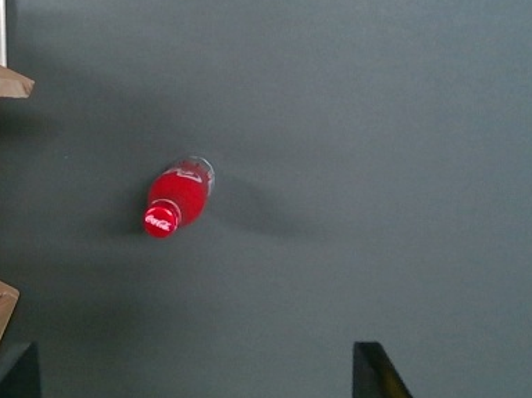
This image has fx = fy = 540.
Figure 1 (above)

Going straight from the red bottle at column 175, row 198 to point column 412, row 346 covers 0.365 m.
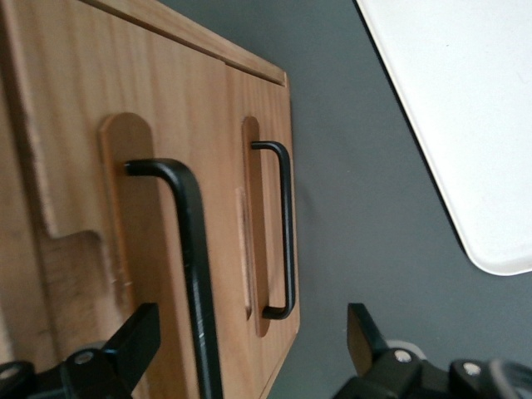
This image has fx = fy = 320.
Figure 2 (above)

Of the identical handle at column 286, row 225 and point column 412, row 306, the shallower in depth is the identical handle at column 286, row 225.
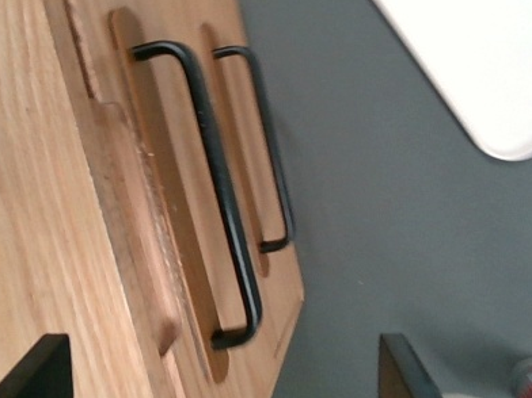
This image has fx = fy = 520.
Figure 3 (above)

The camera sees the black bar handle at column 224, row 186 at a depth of 0.262 m.
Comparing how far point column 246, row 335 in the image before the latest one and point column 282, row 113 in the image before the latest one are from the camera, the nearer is point column 246, row 335 in the image before the latest one.
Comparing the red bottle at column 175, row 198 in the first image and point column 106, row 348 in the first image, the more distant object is point column 106, row 348 in the first image.
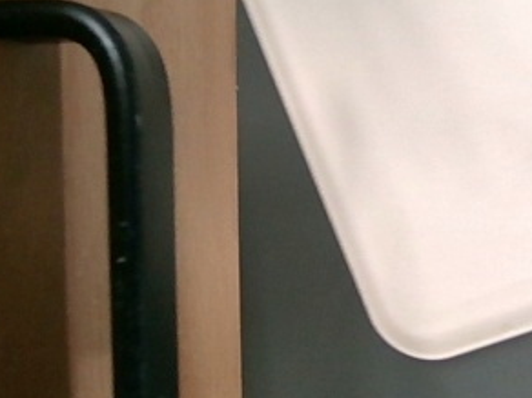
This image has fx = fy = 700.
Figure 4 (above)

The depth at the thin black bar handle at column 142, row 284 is 0.128 m.
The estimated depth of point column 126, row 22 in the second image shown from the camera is 0.149 m.
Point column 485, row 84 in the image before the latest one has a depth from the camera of 0.489 m.
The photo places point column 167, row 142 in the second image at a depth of 0.176 m.
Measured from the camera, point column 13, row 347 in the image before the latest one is 0.242 m away.
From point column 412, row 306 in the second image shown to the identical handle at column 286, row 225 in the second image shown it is 0.224 m.
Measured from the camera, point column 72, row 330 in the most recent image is 0.170 m away.
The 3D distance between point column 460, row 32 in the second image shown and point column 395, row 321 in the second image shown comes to 0.341 m.
